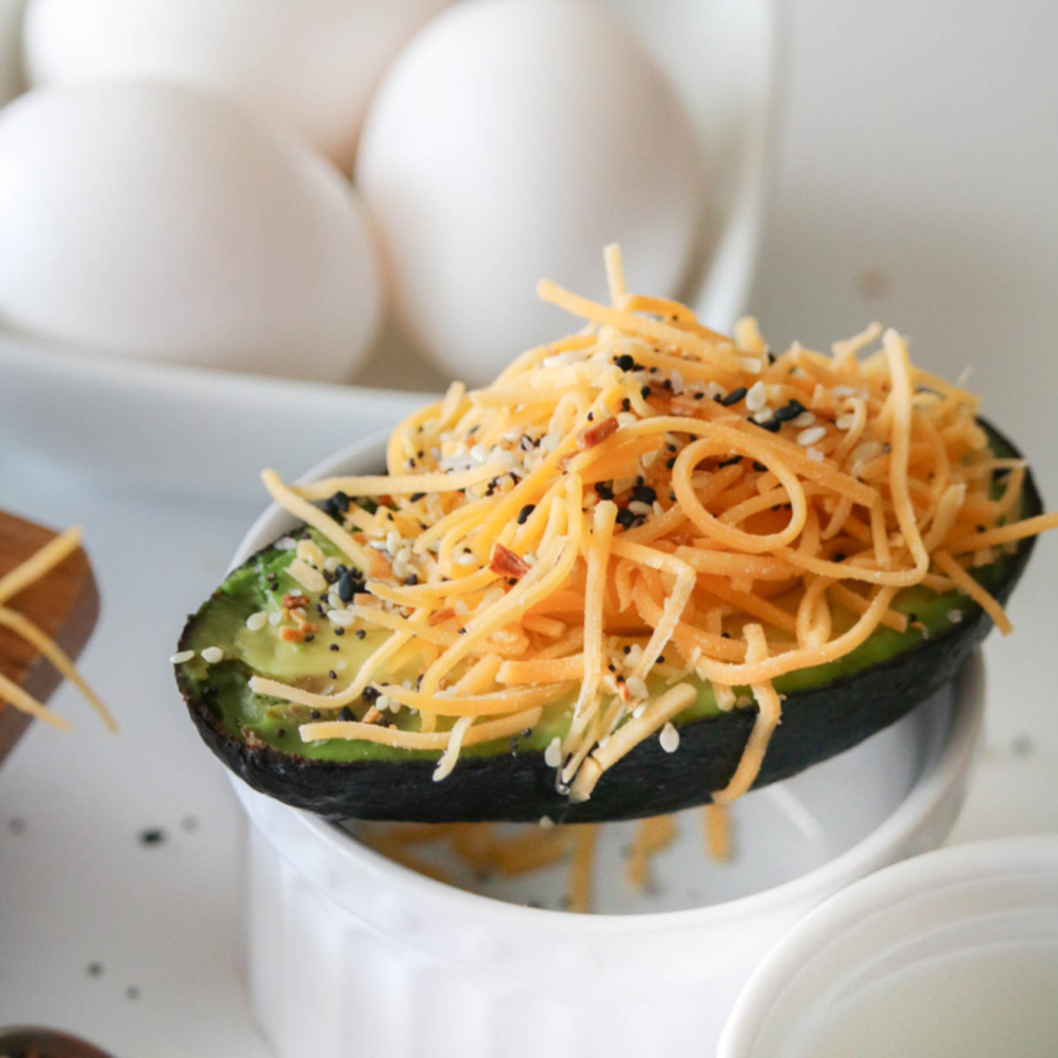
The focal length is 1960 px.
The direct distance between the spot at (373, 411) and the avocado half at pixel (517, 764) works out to 11 cm.
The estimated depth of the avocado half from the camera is 24 cm.
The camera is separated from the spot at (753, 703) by 24 cm.
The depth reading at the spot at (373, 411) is 33 cm.
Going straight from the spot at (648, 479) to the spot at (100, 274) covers 12 cm.
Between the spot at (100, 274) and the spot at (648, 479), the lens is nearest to the spot at (648, 479).
